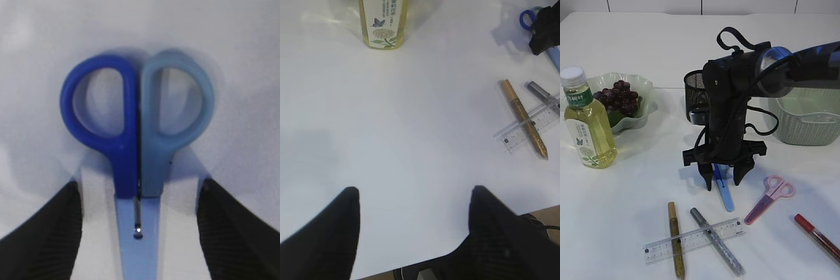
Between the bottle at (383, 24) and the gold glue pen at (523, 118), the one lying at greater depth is the gold glue pen.
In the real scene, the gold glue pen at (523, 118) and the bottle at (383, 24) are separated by 9.3 in, point to point.
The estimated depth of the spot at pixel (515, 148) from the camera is 16.7 in.
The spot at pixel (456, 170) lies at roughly 16.0 in from the camera.
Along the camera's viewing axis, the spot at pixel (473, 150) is 16.3 in out.
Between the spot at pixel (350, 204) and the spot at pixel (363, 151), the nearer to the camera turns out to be the spot at pixel (350, 204).
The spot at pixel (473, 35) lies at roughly 17.6 in from the camera.
